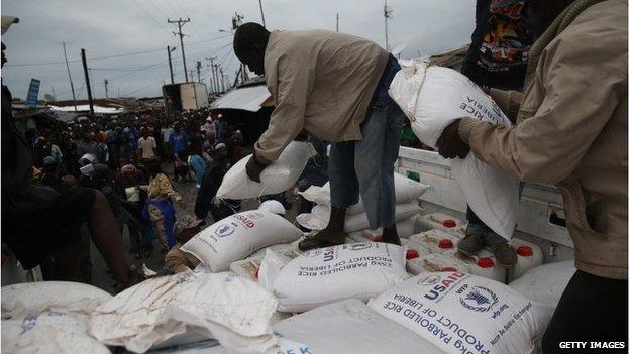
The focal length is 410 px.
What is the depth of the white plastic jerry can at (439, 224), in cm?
258.2
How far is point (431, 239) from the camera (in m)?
2.27
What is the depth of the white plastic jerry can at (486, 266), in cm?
194.6
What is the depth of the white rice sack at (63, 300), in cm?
124.0
